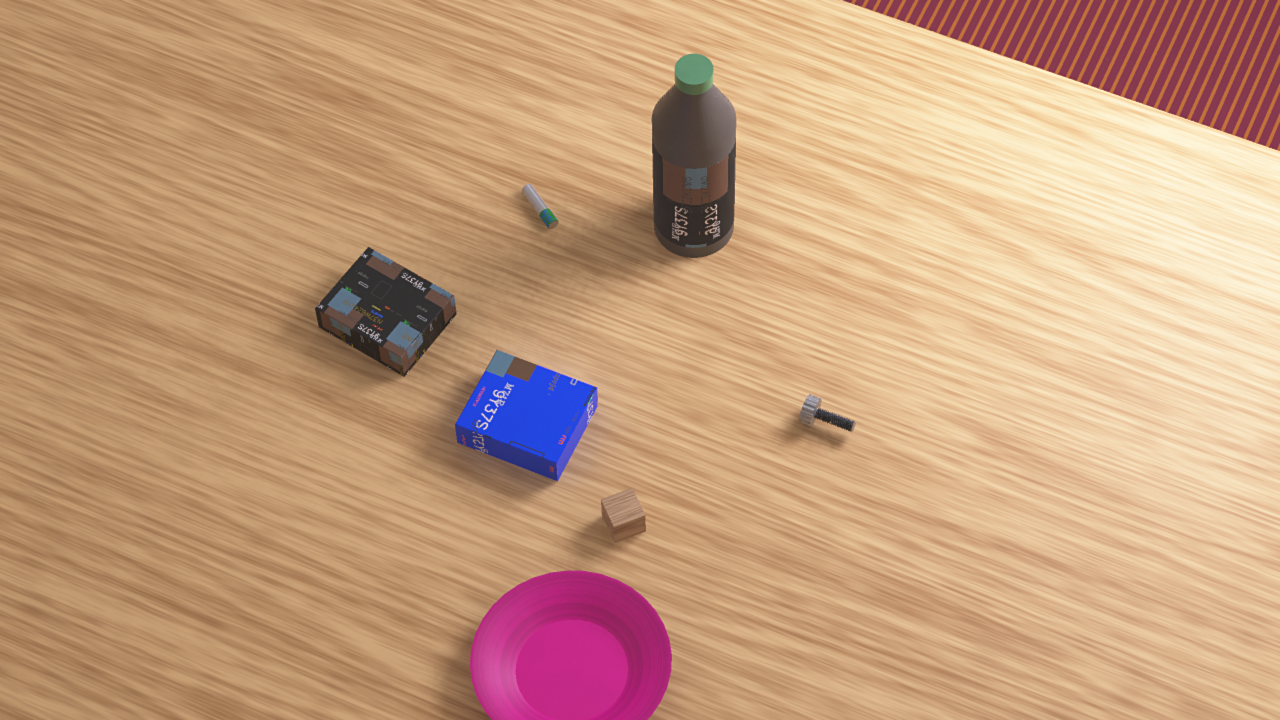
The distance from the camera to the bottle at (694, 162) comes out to two hundred twenty-five centimetres.
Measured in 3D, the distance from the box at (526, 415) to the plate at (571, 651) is twenty centimetres.
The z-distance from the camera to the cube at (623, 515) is two hundred twenty-one centimetres.
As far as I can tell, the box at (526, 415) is two hundred twenty-five centimetres from the camera.
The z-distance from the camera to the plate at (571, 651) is two hundred seventeen centimetres.
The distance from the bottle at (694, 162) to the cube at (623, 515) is twenty-eight centimetres.
